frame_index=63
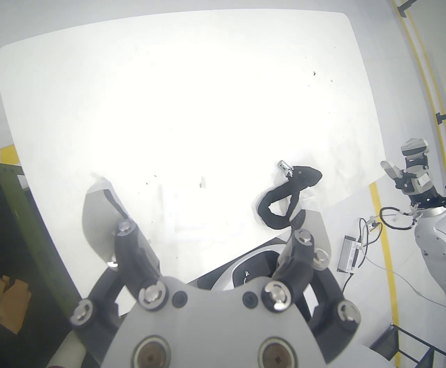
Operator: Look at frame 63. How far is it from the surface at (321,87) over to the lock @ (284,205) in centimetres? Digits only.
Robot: 37.2
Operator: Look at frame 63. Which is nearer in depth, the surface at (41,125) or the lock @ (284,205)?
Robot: surface at (41,125)
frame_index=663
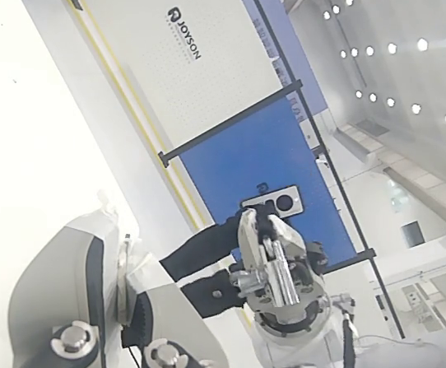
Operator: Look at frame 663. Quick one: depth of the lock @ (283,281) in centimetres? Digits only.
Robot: 31.8
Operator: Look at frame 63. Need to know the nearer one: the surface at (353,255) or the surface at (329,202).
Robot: surface at (329,202)
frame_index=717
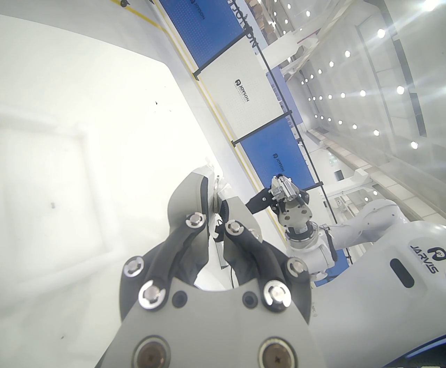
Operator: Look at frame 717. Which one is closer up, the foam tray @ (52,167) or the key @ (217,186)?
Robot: key
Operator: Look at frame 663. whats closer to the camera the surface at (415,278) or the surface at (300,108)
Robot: surface at (300,108)
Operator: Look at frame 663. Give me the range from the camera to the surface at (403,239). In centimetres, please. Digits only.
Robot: 682.2
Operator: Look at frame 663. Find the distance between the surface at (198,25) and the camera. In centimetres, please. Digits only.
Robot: 302.5
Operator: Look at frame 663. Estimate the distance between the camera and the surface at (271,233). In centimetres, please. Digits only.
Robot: 32.9
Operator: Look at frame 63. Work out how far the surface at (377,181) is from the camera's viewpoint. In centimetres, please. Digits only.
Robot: 144.3
